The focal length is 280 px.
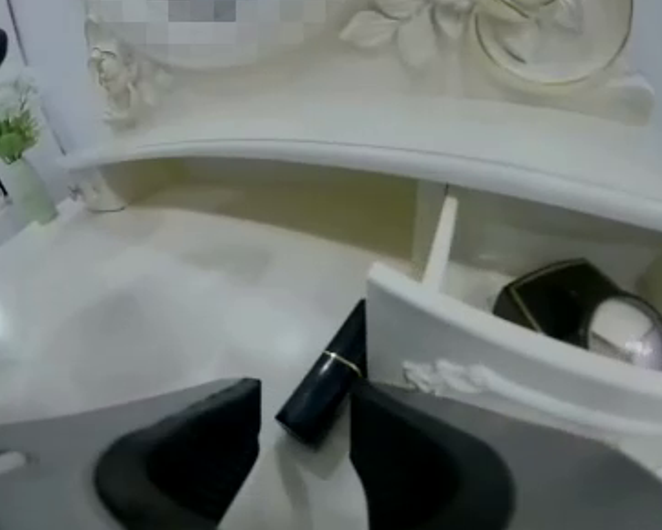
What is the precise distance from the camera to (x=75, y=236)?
0.999ft

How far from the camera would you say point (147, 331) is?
181mm

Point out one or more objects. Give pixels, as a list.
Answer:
- lipstick [322, 393]
- drawer [542, 368]

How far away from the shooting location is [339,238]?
232 millimetres

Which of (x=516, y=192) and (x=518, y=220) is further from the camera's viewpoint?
(x=518, y=220)

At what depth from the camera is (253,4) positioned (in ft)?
0.588

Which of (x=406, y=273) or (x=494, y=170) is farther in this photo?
(x=406, y=273)

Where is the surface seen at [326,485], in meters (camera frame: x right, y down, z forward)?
(0.000, 0.101, 0.110)

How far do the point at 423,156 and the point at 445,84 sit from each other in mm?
133

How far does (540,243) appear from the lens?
12.7cm

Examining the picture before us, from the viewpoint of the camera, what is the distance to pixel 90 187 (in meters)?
0.304

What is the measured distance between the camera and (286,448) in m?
0.123

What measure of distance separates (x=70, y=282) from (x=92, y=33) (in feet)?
1.262

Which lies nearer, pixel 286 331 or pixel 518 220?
pixel 518 220

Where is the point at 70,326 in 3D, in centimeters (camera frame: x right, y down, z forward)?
(-23.5, 6.1, 18.9)

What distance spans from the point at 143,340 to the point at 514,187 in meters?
0.241

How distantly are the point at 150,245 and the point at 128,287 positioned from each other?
0.061 m

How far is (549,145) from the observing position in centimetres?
11.2
